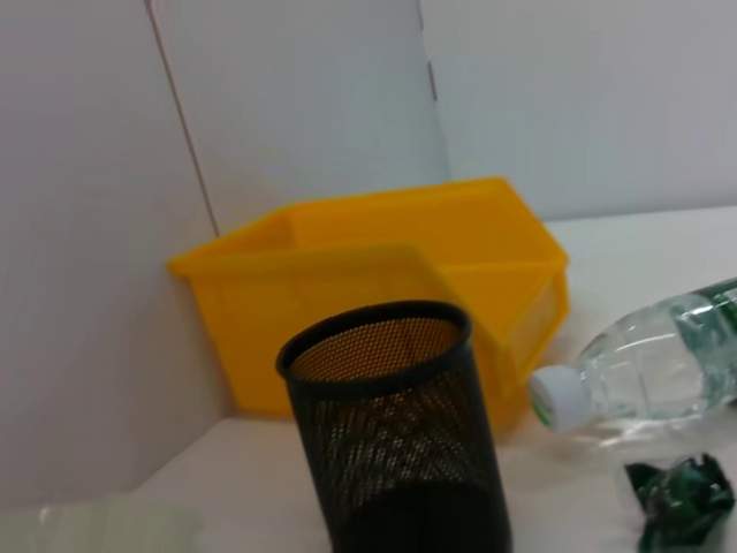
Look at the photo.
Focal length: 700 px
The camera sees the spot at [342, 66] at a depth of 642 mm.
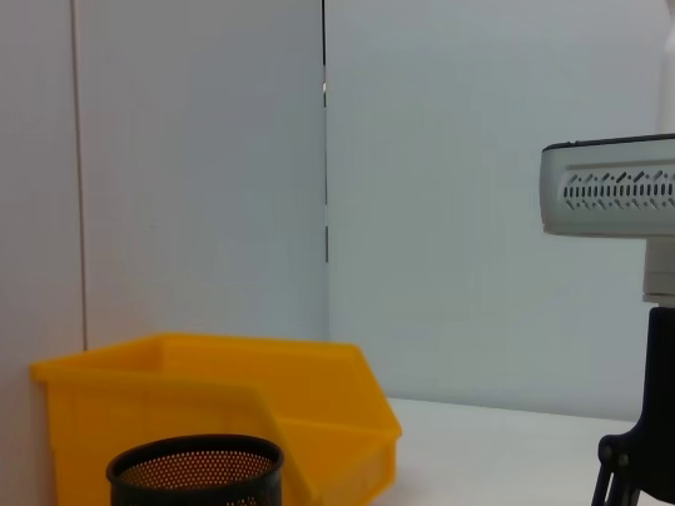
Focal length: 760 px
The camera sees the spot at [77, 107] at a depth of 554 mm.
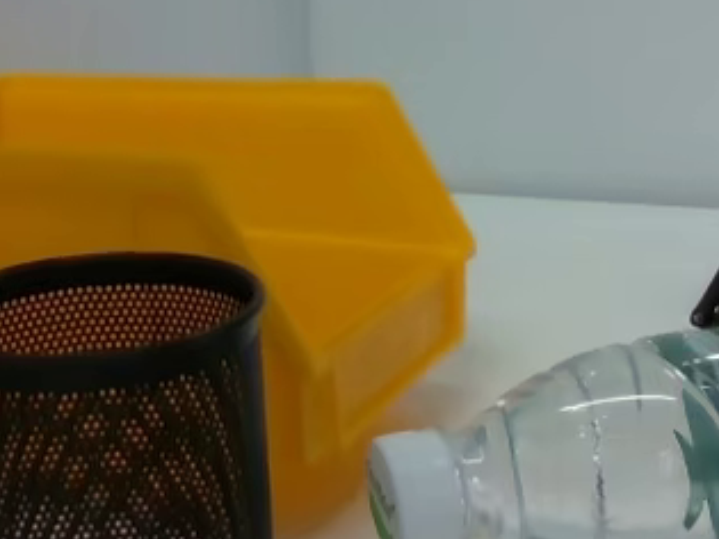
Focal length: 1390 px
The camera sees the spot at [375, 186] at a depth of 504 mm.
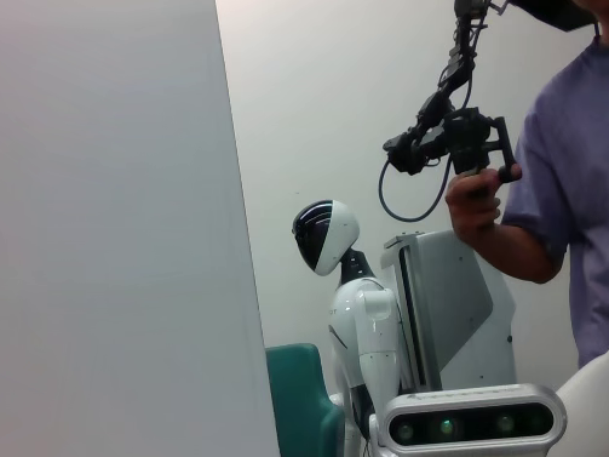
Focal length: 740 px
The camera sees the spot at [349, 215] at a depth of 2006 mm.
